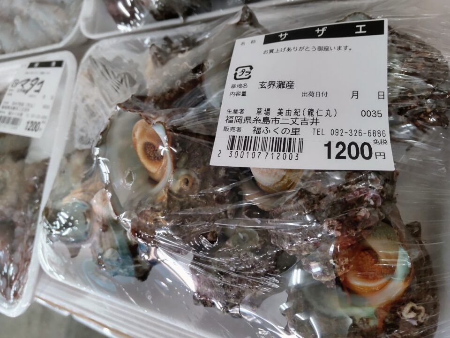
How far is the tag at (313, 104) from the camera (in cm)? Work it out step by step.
Opposite edges: (221, 103), (388, 103)
Real size ≈ 5.7 cm
Size in pixels = 388 − 221 = 167 px
Focal length ≈ 310 px
Depth = focal length × real size ÷ size in pixels = 310 × 5.7 ÷ 167 = 10.6 cm
